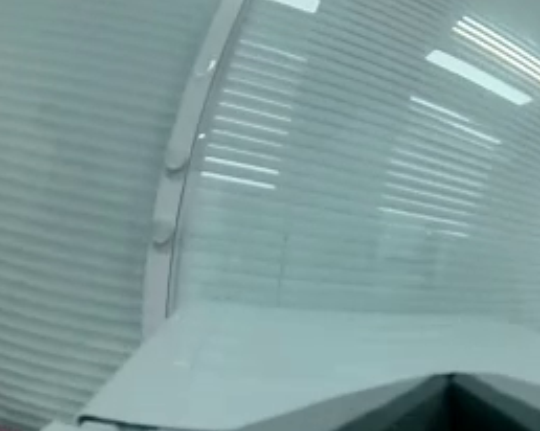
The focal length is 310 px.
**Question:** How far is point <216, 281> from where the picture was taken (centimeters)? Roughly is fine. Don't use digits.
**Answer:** Fifty-two centimetres

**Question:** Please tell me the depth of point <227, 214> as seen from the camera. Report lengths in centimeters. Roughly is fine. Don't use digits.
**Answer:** Fifty-three centimetres

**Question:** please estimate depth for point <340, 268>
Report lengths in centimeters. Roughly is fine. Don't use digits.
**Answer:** Fifty-four centimetres

